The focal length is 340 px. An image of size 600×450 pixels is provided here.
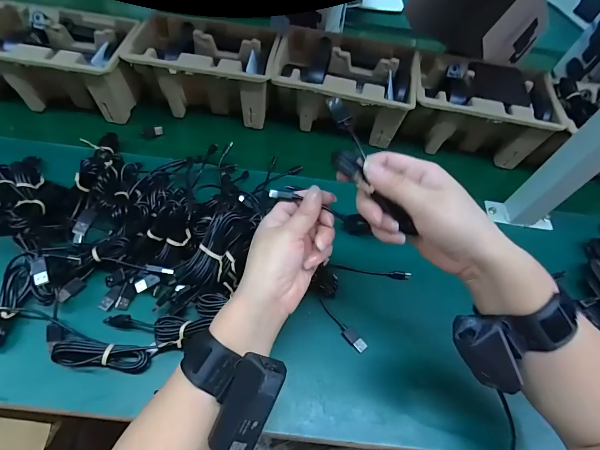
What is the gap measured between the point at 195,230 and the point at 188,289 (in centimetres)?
7.0

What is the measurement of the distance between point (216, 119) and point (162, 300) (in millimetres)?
368

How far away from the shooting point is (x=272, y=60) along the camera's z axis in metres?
0.523

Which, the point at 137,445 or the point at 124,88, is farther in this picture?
the point at 124,88

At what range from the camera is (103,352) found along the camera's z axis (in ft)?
1.144

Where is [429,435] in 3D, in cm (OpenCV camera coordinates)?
(13.8, 22.4, 36.3)

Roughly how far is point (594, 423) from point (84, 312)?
0.493m

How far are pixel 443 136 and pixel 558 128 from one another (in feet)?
0.516

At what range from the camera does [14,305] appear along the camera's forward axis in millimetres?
372

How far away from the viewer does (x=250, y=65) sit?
1.742 feet

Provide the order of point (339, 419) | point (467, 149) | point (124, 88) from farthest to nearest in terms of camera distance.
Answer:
point (467, 149) > point (124, 88) > point (339, 419)

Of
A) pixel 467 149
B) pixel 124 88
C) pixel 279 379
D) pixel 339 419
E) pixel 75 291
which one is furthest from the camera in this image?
pixel 467 149

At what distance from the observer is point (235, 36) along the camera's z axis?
60.1cm

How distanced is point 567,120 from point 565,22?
0.712 meters

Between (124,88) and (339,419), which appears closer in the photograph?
(339,419)

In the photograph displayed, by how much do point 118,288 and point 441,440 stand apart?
39.8 cm

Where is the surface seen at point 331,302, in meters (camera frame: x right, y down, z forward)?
(0.038, 0.096, 0.417)

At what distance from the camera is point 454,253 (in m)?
0.260

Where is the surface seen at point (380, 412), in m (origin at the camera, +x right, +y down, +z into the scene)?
(0.087, 0.201, 0.367)

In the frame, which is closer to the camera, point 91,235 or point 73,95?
point 91,235

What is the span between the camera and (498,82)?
21.94 inches

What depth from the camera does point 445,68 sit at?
0.582m

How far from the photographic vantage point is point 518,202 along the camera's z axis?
51.3 centimetres
